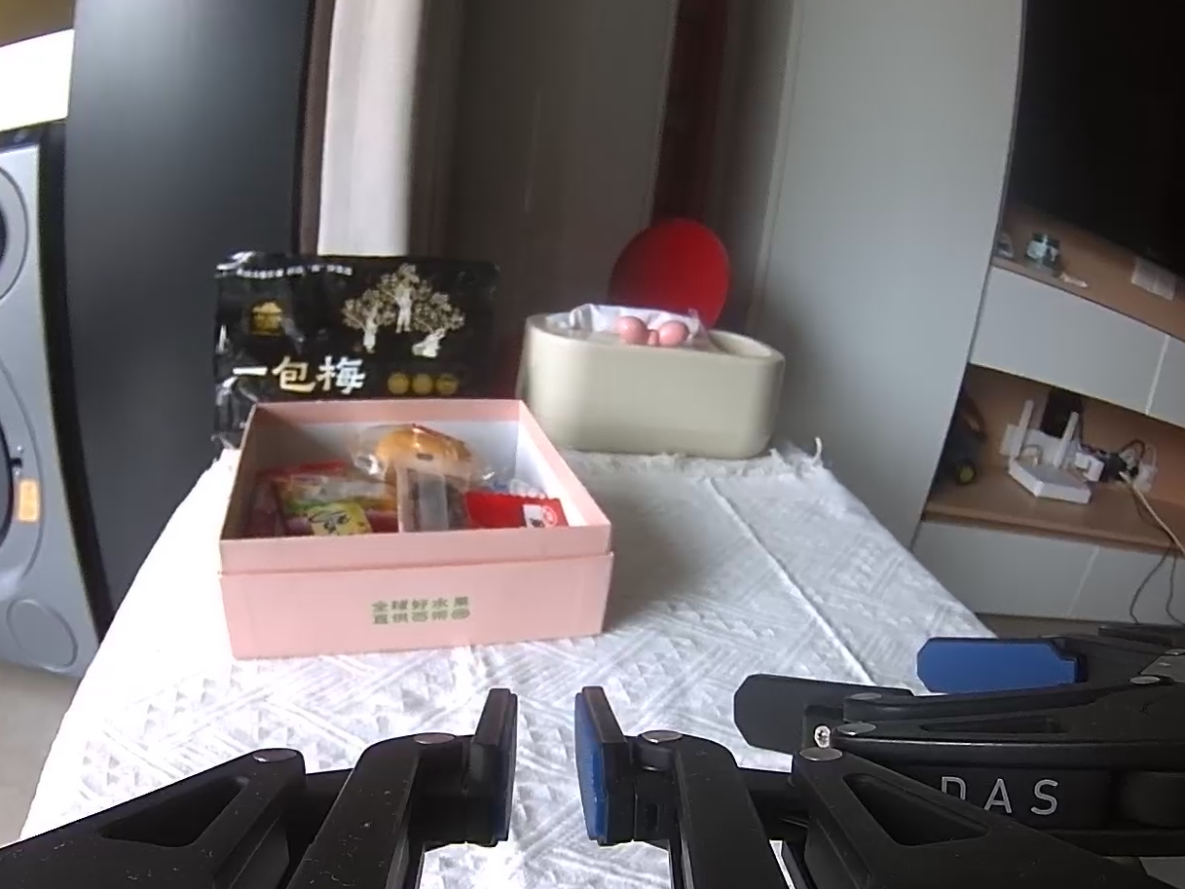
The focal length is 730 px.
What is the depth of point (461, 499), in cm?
41.9
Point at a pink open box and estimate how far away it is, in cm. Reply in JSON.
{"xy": [419, 602], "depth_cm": 35.5}
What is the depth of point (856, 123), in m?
0.99
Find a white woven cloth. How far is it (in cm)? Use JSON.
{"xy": [730, 607], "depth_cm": 43.6}
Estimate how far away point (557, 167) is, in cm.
93.0
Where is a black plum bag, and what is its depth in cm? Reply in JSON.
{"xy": [355, 344], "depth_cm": 57.5}
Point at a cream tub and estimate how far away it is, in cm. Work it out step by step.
Position in the image: (652, 392)
Edge pixels: (519, 372), (777, 392)
Size in the image = sqrt((777 - 519)**2 + (392 - 372)**2) = 259 px
Actual size ~ 23.6 cm
Distance from the camera = focal length * actual size / size in the image = 730 * 23.6 / 259 = 66.5 cm
